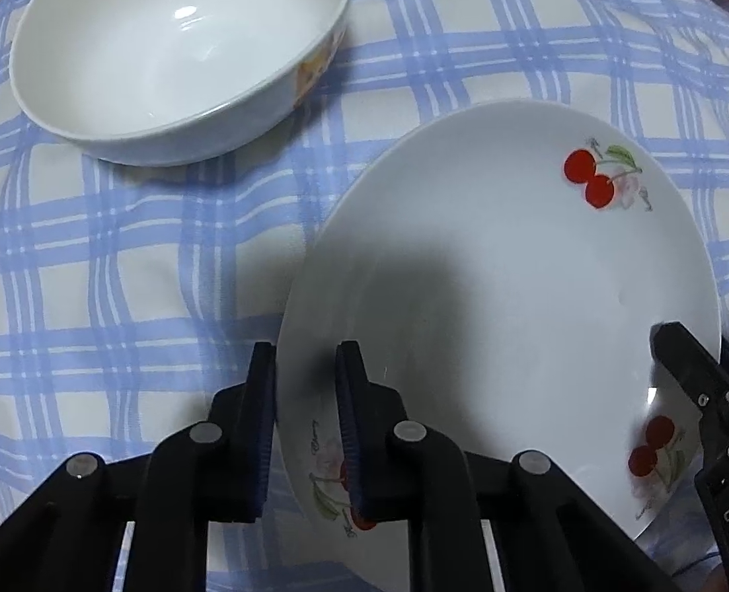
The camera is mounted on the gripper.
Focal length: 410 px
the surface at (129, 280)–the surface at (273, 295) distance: 2.3 inches
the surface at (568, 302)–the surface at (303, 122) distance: 5.2 inches
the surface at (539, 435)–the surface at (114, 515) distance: 6.3 inches
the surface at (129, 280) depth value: 5.5 inches
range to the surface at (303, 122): 5.6 inches
